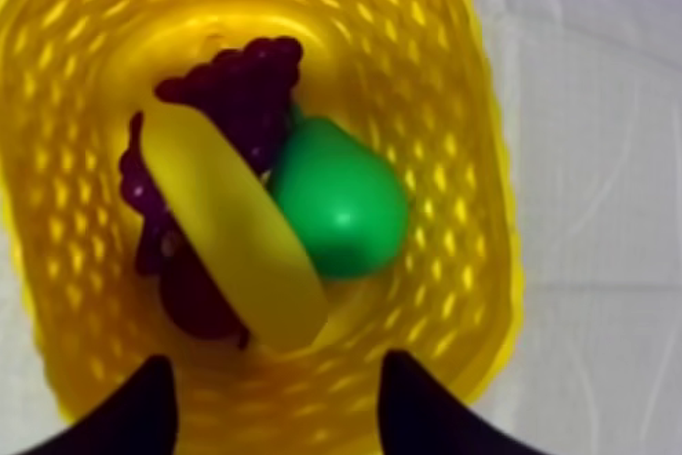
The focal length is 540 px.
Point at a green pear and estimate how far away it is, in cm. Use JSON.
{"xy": [342, 199], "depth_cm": 23.2}
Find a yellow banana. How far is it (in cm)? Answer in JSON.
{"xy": [234, 246], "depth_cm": 19.4}
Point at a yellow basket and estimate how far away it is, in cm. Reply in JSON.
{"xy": [29, 199], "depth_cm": 17.2}
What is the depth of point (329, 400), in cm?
23.8
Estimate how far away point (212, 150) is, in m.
0.188
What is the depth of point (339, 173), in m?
0.233
